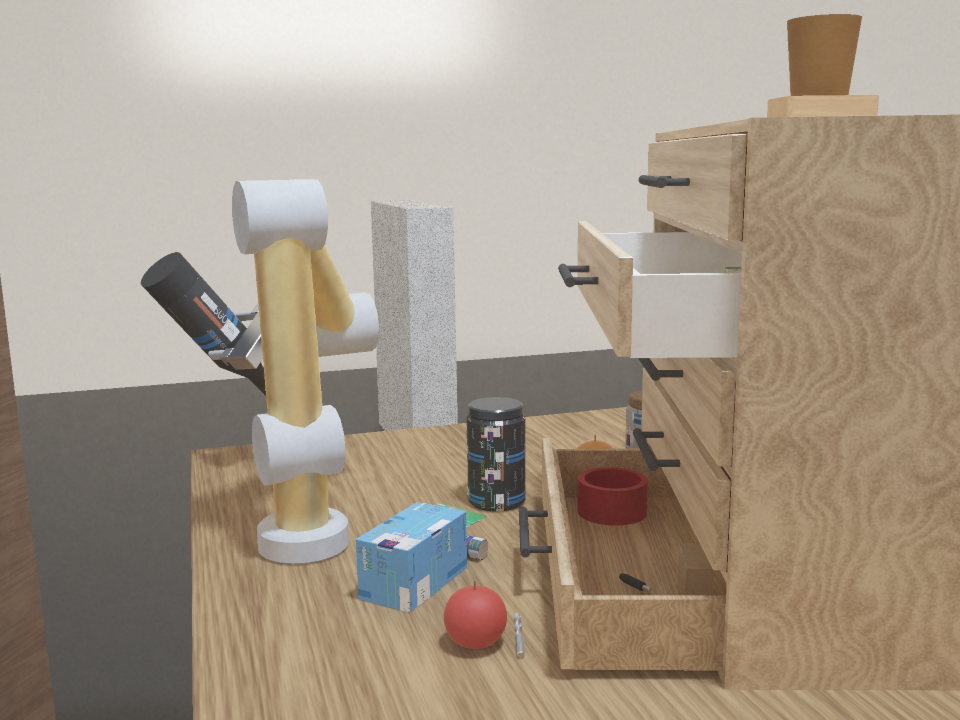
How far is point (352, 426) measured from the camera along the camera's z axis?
14.467 feet

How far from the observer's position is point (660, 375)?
980mm

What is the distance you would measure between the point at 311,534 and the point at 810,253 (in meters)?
0.678

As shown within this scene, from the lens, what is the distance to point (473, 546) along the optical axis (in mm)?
1133

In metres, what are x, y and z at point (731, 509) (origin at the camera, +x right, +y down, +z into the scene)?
(0.224, 0.133, 0.825)

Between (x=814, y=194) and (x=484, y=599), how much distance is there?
19.23 inches

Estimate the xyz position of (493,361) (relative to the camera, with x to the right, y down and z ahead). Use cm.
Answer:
(8.4, 0.9, 577.5)

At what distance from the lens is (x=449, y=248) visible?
3600 millimetres

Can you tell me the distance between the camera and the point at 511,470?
1.284 metres

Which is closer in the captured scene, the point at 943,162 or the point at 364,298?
the point at 943,162

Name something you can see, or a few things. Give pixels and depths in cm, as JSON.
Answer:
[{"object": "jar", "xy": [496, 454], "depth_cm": 127.3}, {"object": "cup", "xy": [822, 53], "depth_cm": 94.5}]

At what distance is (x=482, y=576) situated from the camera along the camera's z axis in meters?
1.096

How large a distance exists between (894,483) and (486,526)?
1.878 feet

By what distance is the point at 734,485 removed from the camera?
815 mm

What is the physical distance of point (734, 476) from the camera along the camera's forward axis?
813 millimetres

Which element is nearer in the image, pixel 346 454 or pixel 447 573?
pixel 447 573

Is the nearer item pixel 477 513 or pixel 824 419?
pixel 824 419

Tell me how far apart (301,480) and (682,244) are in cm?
58.2
